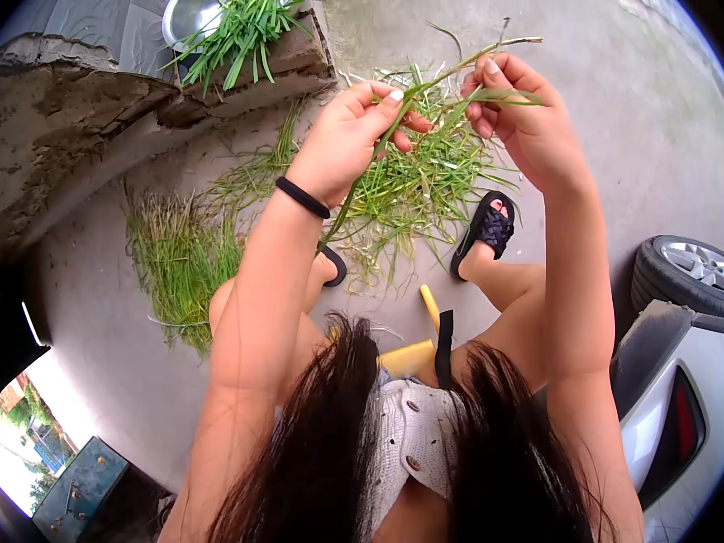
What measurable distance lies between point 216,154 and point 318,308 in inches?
21.49

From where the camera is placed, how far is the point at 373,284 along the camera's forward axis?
2.502 feet

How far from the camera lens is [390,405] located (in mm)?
279

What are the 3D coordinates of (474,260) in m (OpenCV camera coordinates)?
(0.260, -0.026, 0.606)

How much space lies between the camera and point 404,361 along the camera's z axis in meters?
0.538

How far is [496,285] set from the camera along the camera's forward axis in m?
0.441

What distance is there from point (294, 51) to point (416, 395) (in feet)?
2.034

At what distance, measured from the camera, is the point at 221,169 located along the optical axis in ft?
2.229

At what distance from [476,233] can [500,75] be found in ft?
1.691

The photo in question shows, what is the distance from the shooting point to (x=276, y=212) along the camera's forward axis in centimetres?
19.0

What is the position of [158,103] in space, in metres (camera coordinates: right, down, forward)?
(-0.490, -0.414, 0.444)

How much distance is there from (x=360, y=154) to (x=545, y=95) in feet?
0.483

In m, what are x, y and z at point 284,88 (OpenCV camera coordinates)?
(-0.170, -0.413, 0.507)

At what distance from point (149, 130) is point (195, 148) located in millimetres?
229

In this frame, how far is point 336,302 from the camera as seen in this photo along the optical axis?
78.8cm

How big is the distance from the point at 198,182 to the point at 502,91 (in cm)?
82.2

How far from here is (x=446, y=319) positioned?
55.4 cm

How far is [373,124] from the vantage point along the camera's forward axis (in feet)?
0.608
